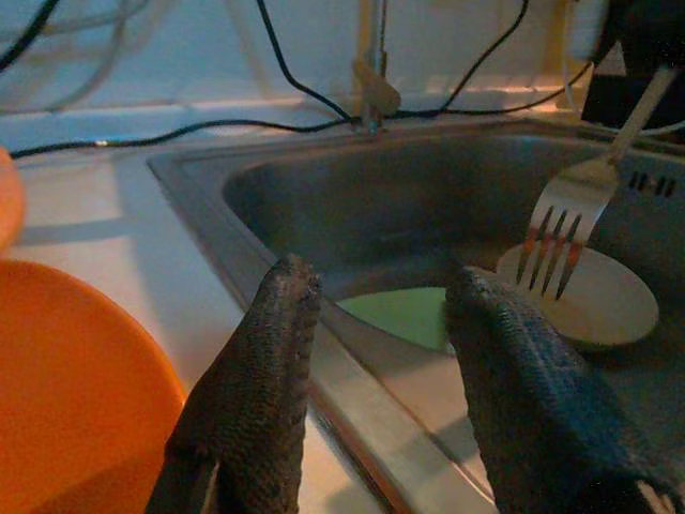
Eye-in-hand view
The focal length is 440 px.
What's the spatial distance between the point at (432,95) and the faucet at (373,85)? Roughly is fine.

0.17m

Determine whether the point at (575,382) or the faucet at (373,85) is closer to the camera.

Looks like the point at (575,382).

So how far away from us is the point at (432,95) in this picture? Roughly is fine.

0.61m or so.

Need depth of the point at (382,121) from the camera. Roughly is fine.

0.53m from the camera.

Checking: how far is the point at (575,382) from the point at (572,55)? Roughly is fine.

That's roughly 0.67m.

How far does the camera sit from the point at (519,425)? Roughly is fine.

That's 0.06m.

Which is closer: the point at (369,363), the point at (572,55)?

Going with the point at (369,363).

